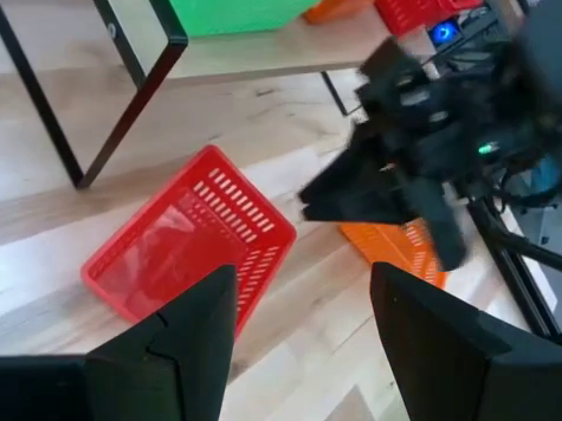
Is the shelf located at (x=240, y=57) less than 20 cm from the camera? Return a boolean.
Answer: false
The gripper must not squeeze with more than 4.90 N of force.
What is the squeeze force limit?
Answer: The squeeze force limit is 4.90 N.
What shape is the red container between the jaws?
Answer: Rectangular with rounded corners
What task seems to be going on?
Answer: Reaching for a basket
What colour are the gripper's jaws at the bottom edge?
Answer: Black
